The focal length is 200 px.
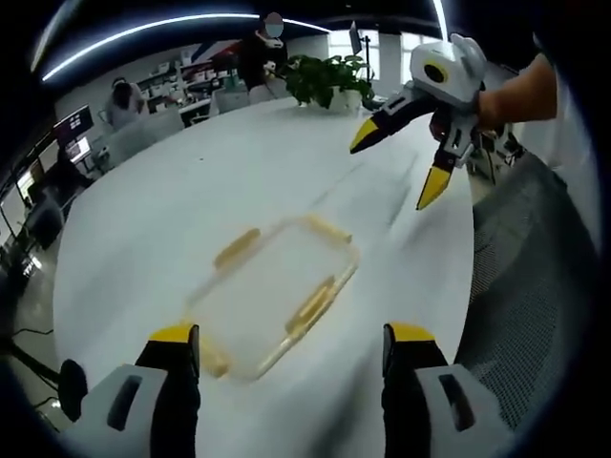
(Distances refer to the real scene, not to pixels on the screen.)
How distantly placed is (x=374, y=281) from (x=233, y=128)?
0.730 metres

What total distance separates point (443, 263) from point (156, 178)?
2.036 ft

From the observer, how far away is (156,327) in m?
0.158

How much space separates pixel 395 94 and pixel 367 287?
235 mm

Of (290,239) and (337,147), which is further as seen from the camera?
(337,147)

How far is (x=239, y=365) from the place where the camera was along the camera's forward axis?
5.48 inches

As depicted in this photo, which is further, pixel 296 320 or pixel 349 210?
pixel 349 210

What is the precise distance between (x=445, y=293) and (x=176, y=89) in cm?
563.4

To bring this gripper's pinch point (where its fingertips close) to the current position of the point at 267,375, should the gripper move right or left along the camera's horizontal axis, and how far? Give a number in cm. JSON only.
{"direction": "left", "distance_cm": 2.4}

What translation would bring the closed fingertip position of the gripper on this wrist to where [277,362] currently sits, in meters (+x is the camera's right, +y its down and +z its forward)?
(-0.017, 0.058, 0.018)

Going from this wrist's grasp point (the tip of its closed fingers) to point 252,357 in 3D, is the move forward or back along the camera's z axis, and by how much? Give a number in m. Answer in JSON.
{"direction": "forward", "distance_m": 0.021}

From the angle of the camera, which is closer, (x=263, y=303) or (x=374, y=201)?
(x=263, y=303)

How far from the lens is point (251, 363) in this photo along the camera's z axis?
0.142 metres

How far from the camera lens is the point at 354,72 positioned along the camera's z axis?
61.4 cm

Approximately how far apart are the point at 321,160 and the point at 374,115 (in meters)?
0.192

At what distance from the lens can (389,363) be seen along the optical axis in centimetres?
7.4

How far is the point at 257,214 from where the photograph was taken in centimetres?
28.1

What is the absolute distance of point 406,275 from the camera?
195 millimetres

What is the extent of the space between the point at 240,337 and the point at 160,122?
1.151 metres

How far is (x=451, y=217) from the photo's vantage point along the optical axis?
257 millimetres

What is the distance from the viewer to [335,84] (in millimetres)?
633

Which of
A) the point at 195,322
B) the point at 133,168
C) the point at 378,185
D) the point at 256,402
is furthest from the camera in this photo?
the point at 133,168

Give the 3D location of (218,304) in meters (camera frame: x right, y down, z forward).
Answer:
(-0.083, 0.074, 0.182)

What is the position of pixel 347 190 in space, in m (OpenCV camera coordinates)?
(0.074, -0.065, 0.311)

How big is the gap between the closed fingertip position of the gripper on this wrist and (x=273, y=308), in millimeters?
64

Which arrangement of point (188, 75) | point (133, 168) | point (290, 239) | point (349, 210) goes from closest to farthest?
point (290, 239), point (349, 210), point (133, 168), point (188, 75)

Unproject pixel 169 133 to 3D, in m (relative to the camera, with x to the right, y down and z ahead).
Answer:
(-0.708, -0.530, 0.831)
